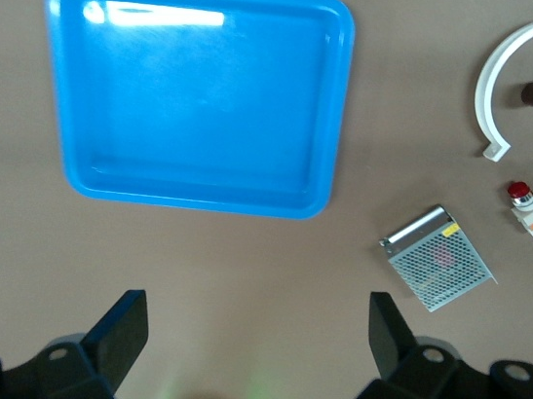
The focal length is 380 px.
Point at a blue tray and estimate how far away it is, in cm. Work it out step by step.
Position in the image: (201, 92)
Endpoints: (54, 80), (342, 110)
Size in pixels = sqrt((342 - 54)^2 + (110 - 80)^2) = 290 px
True size ≈ 33.5 cm
Depth = focal length * true size / size in pixels = 380 * 33.5 / 290 = 43.9 cm
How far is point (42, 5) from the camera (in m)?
0.43
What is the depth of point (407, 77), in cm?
45.2
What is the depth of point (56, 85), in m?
0.44
